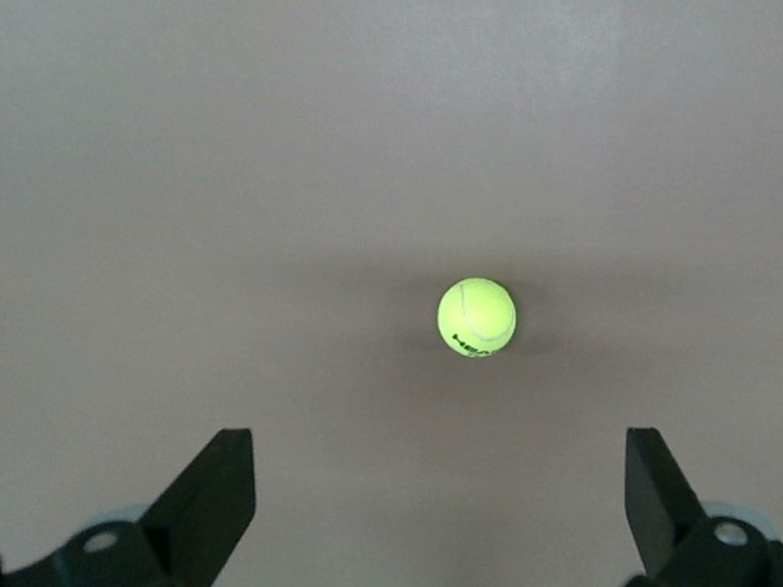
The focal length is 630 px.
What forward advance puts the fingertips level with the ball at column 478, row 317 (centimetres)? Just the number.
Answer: 33.4
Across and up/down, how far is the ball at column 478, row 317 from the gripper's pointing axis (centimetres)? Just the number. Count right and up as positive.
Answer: 0.8, -5.8
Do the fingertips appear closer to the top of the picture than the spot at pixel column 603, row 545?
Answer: yes
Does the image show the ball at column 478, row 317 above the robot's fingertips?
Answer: yes
